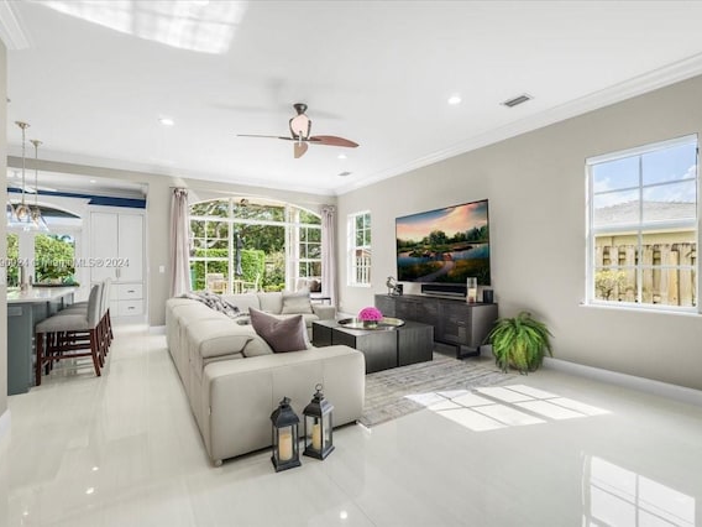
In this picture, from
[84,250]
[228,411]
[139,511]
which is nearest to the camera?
[139,511]

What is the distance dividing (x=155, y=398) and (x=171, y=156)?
3935mm

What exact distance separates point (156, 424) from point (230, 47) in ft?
9.48

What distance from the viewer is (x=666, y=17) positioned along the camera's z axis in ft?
7.87

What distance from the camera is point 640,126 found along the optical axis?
10.7ft

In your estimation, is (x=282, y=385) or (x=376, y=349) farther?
(x=376, y=349)

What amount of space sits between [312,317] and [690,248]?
172 inches

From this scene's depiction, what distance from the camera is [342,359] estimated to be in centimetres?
255

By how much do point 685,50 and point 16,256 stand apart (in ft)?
33.2

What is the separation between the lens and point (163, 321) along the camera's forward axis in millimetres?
6431

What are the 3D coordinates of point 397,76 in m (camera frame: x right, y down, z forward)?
(0.42, -1.66, 3.22)

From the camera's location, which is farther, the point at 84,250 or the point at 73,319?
the point at 84,250

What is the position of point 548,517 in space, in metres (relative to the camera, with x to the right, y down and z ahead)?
(0.91, 1.17, 1.64)

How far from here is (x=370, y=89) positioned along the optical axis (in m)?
3.49

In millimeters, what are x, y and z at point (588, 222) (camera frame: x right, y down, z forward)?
(2473, -430, 3676)

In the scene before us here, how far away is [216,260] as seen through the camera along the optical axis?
7259 millimetres

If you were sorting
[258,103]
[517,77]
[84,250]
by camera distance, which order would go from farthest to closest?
[84,250]
[258,103]
[517,77]

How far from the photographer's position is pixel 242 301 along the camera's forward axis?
567 centimetres

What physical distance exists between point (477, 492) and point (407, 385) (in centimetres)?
165

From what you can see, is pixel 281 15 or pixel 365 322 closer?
pixel 281 15

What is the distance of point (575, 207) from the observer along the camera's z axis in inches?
148

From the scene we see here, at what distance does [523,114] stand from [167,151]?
4.90 m

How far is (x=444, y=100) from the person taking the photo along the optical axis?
3.69 meters
